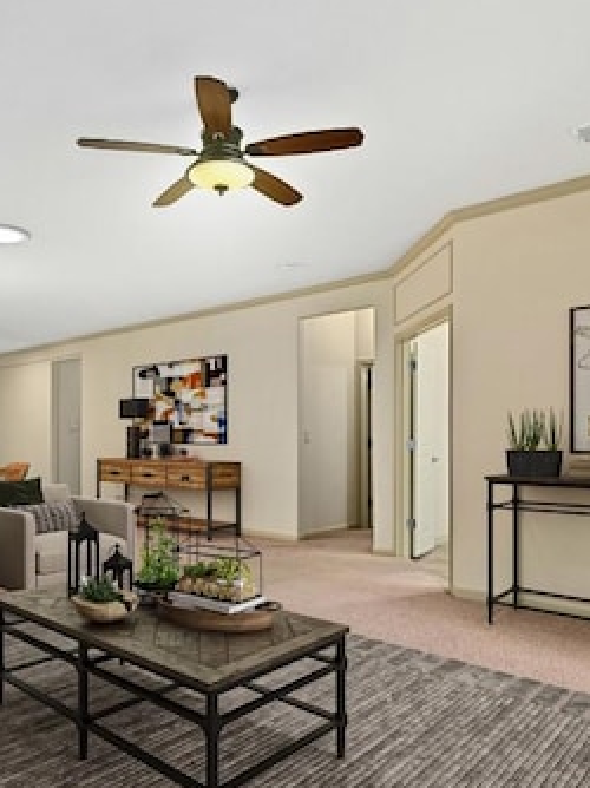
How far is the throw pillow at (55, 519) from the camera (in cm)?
443.8
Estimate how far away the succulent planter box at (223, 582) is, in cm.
228.7
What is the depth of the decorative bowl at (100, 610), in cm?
227.0
